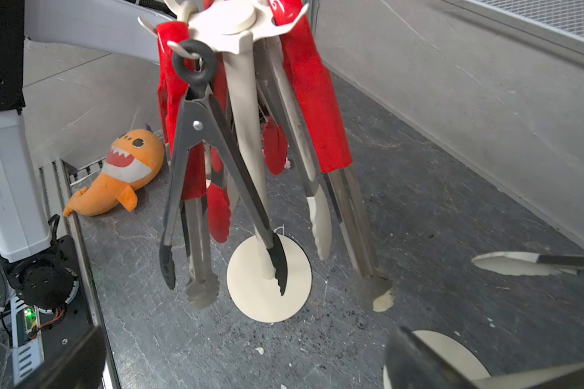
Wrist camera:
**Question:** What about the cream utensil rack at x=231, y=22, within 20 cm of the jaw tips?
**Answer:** yes

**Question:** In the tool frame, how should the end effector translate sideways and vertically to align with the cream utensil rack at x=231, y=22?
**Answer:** 1.2 cm left; 8.6 cm up

